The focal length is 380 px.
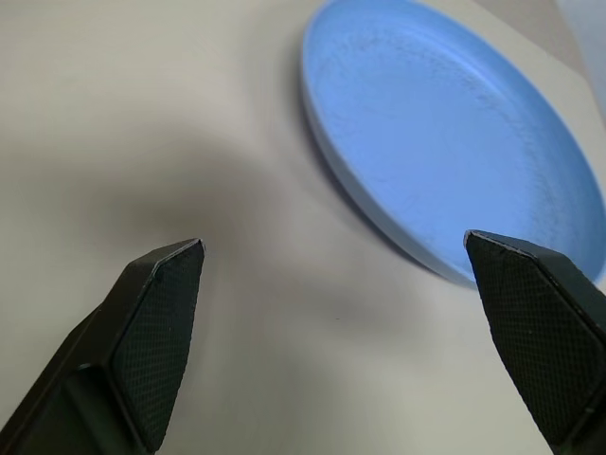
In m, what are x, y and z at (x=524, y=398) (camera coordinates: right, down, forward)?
(0.047, 0.036, 0.077)

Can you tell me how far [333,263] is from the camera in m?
0.151

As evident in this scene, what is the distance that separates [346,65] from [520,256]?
155 millimetres

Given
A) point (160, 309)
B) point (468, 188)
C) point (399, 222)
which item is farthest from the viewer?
point (468, 188)

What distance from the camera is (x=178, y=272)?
83 millimetres

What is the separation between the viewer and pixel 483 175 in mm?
216

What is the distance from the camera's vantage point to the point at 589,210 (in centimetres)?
21.5

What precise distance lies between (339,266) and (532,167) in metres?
0.170

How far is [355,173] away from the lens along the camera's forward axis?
5.72 inches

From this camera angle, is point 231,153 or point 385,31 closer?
point 231,153

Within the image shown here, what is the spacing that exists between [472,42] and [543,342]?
246 mm

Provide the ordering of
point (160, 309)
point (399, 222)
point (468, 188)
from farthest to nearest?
point (468, 188) > point (399, 222) > point (160, 309)

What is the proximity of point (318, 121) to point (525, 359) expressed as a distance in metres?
0.110

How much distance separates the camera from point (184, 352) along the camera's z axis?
8.5 cm

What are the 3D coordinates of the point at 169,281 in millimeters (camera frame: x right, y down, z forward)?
(-27, 11, 78)

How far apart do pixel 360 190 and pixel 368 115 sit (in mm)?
65

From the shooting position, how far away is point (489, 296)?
91 millimetres

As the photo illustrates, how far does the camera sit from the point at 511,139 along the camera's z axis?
247mm

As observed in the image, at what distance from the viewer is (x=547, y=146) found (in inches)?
9.71

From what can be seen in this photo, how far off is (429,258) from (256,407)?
0.275ft

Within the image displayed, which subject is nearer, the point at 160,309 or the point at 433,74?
the point at 160,309

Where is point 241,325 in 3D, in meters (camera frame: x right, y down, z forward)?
(-0.018, 0.032, 0.122)

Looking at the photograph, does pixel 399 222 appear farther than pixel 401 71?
No
